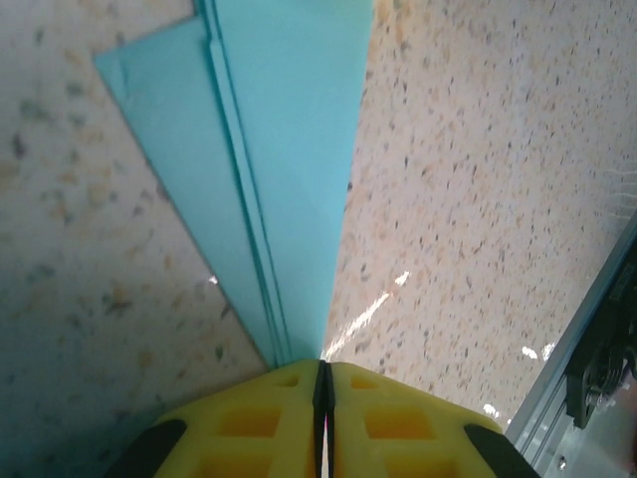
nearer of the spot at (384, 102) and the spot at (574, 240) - the spot at (384, 102)
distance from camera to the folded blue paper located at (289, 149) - 7.7 cm
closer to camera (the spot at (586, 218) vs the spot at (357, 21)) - the spot at (357, 21)
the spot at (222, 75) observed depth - 6.5 cm
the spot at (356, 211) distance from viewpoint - 9.5 cm
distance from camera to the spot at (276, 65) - 7.2 cm
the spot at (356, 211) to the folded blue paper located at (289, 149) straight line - 2.6 cm
